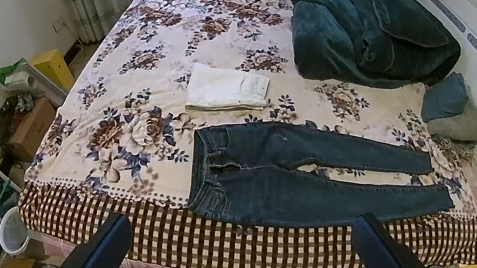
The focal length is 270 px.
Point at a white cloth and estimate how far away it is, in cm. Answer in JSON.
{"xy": [213, 89], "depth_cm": 103.0}
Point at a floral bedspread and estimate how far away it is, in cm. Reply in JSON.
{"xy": [115, 148], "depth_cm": 88.0}
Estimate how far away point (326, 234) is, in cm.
69.9
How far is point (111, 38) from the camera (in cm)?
137.2
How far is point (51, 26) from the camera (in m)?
1.710
